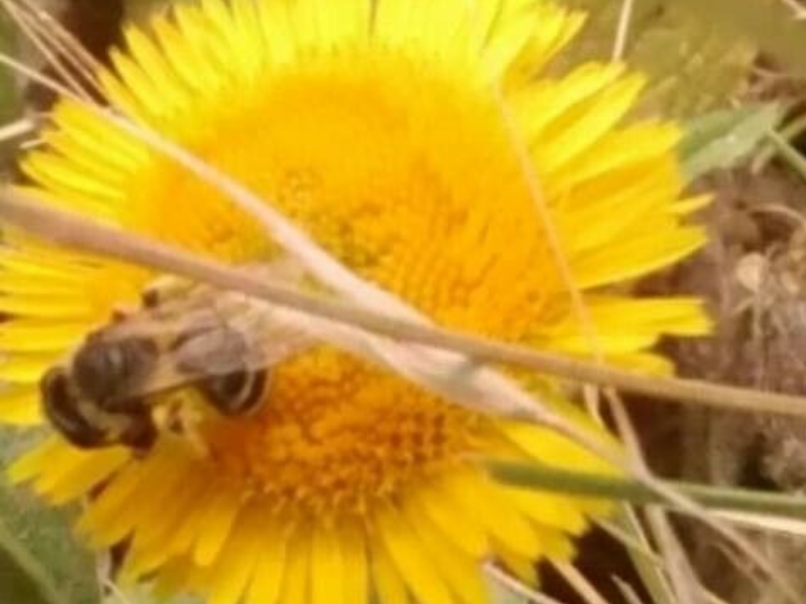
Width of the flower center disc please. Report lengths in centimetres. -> 1.8
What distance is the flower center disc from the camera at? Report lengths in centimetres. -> 14.3
